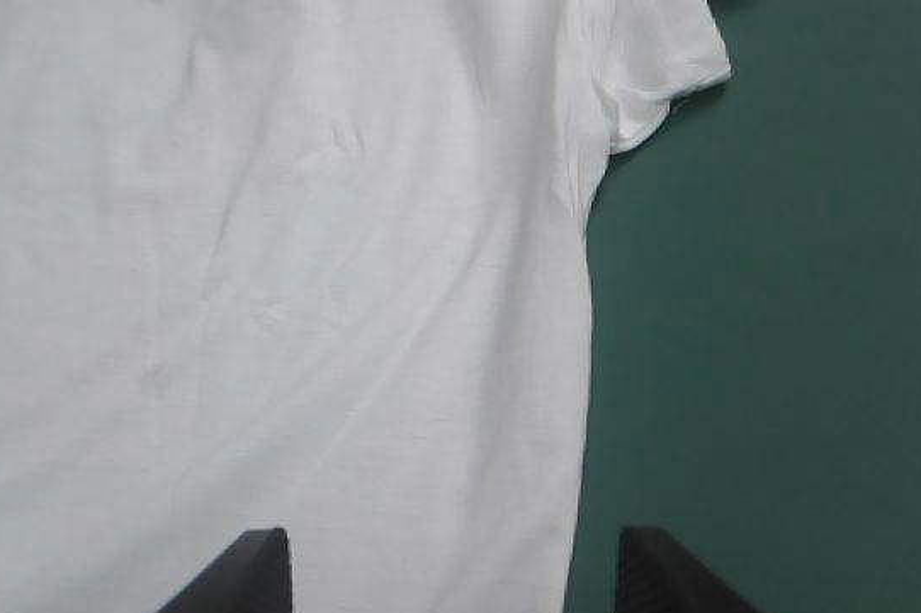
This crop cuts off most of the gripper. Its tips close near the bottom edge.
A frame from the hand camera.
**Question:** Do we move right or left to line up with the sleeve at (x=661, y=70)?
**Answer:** right

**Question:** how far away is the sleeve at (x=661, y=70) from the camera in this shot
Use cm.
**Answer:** 32

